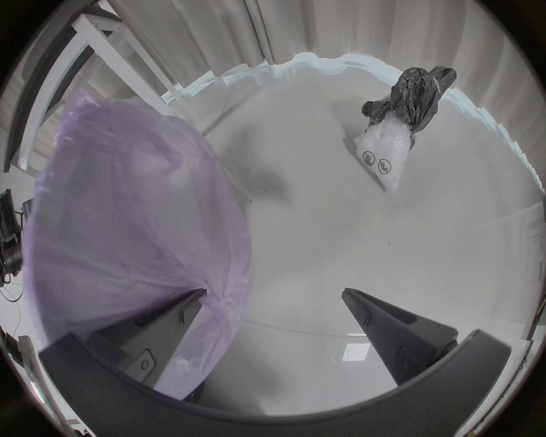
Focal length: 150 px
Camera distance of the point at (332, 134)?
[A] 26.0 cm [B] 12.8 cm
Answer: [A]
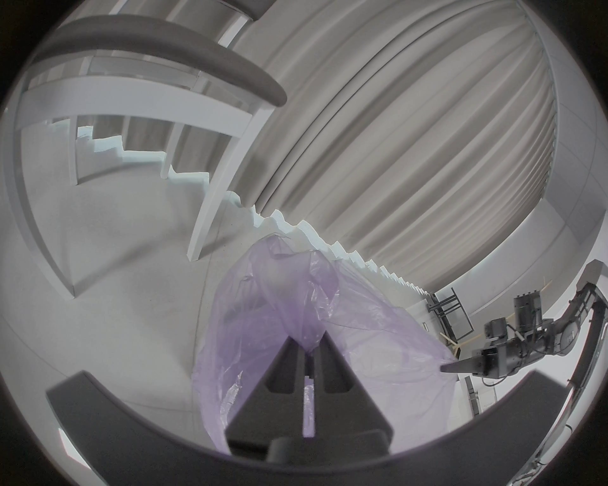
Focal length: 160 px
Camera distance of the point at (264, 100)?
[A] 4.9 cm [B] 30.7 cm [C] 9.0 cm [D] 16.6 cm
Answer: [D]
